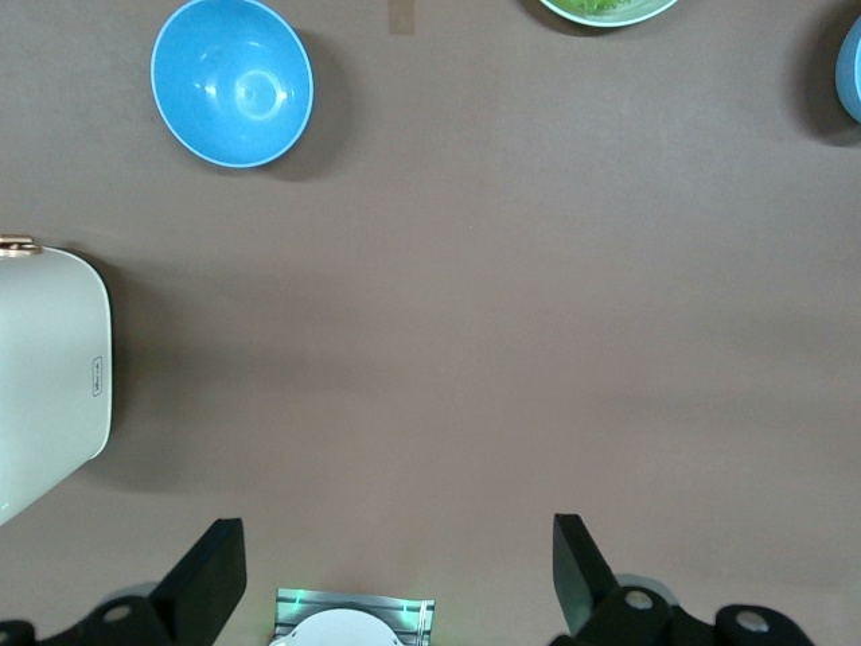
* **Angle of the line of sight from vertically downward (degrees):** 15°
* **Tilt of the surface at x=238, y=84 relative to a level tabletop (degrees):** 1°
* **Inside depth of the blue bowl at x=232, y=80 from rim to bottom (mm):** 42 mm
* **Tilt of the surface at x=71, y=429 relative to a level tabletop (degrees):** 89°
